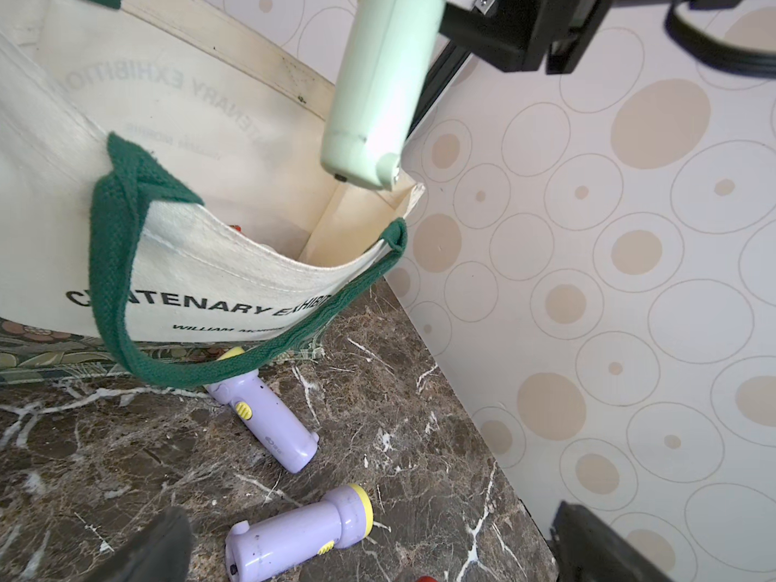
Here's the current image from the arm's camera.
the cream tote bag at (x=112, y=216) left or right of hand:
left
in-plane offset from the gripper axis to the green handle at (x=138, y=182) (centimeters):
left by 9 and up by 7
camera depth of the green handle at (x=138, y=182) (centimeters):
13
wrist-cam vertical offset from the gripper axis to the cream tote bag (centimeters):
up by 6
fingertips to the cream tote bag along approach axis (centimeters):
8
